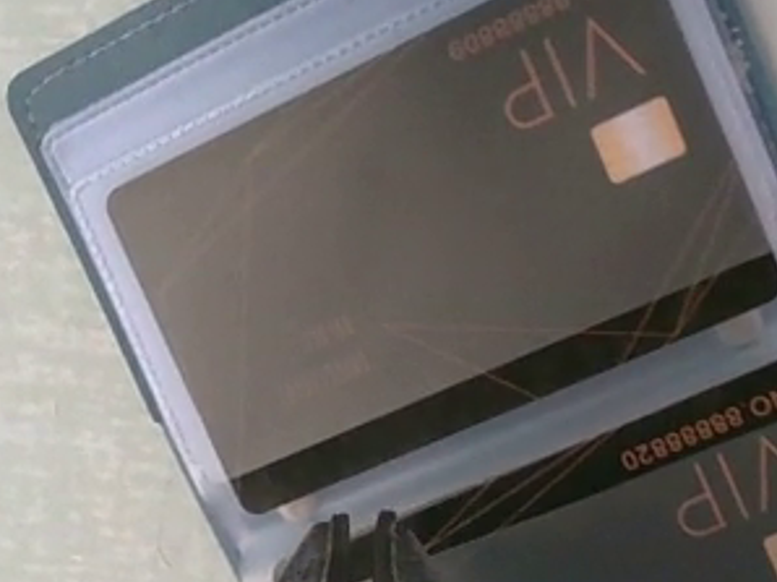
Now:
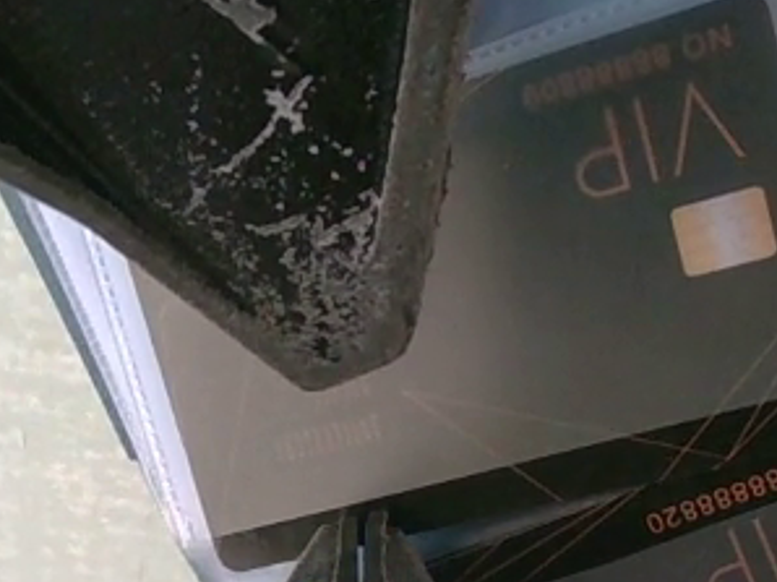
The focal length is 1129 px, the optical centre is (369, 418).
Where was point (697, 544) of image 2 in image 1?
[667, 478]
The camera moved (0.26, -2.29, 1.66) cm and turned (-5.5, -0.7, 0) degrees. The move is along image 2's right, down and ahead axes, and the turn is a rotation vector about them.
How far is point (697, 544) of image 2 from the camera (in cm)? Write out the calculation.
Same point in image 1: (667, 478)
Lens distortion: small
Without the rotation = (667, 478) rotated by (5.5, 0.7, 0) degrees = (682, 370)
Disparity in y = 370 − 544 = -174 px
Pixels from centre = 370 − 418 = -48 px
Depth = (focal length × move down − pixels from centre × move ahead) ÷ disparity = (1129 × (-2.29) − (-48) × 1.66) ÷ (-174) = (-2585.41 − (-79.68)) ÷ (-174) = -2505.73 ÷ (-174) = 14.4 cm
